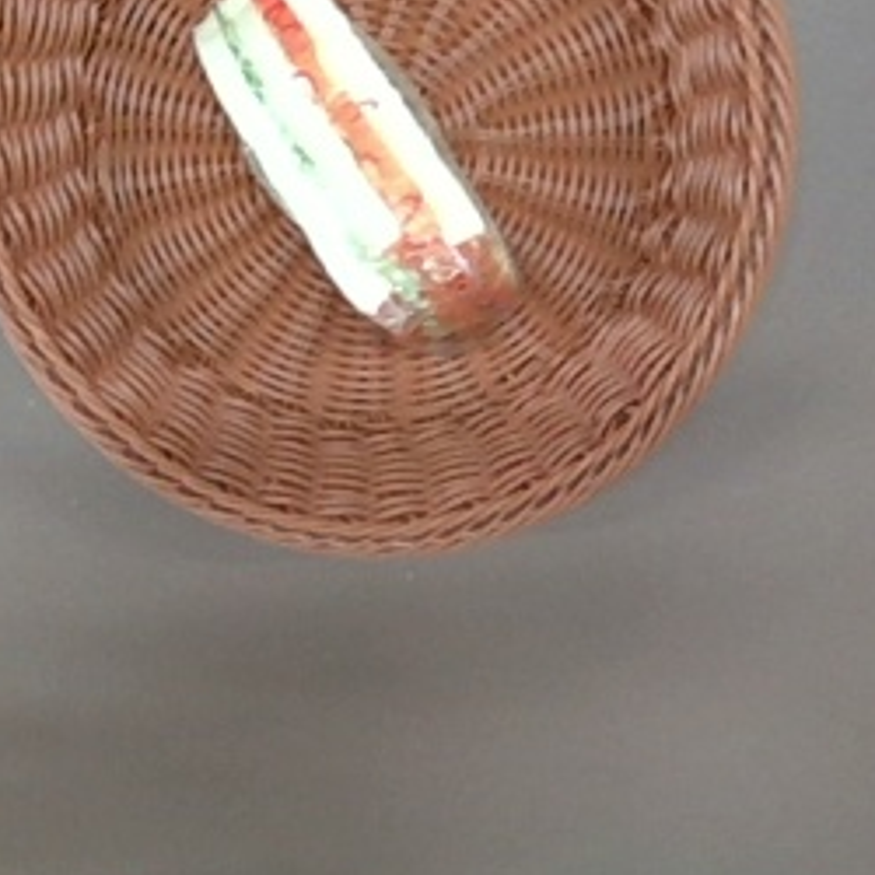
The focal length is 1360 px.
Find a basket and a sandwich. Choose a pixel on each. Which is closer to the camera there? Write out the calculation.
Basket: pixel (131, 351), depth ~ 51.5 cm
Sandwich: pixel (351, 148), depth ~ 41.7 cm
Compare the depths: 41.7 < 51.5
Closer to the camera: sandwich
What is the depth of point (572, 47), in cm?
49.4
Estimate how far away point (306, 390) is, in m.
0.535
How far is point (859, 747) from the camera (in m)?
0.597
